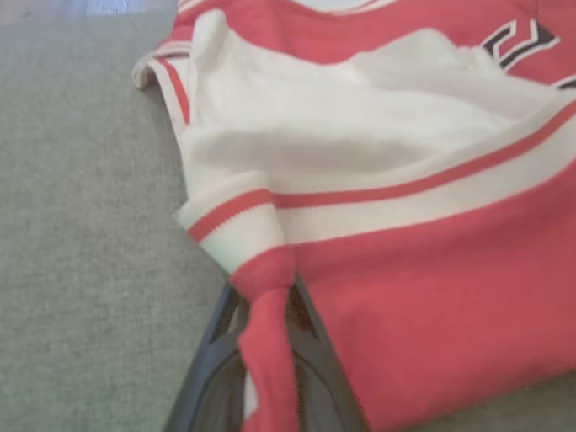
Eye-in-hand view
Query: Does the red garment at <264, 381> appear deeper in the image than the spot at <93, 70>?
(1) No
(2) Yes
Result: 1
Query: Compared with the spot at <305, 143>, is the spot at <114, 406> farther from the camera?
(1) No
(2) Yes
Result: 1
Query: At what distance from the camera does the spot at <50, 231> appear?
(1) 7 centimeters
(2) 20 centimeters
(3) 12 centimeters
(4) 4 centimeters
Result: 3
Query: The spot at <128, 413> and the spot at <526, 233>: which of them is farther from the lens?
(1) the spot at <526, 233>
(2) the spot at <128, 413>
Result: 1
Query: Tell me how far into the scene the spot at <391, 9> sits, measured from the camera.
(1) 11 centimeters
(2) 16 centimeters
(3) 22 centimeters
Result: 3
Query: Give an estimate of the distance between the spot at <391, 9> and the red garment at <264, 381>.
(1) 21 centimeters
(2) 11 centimeters
Result: 1
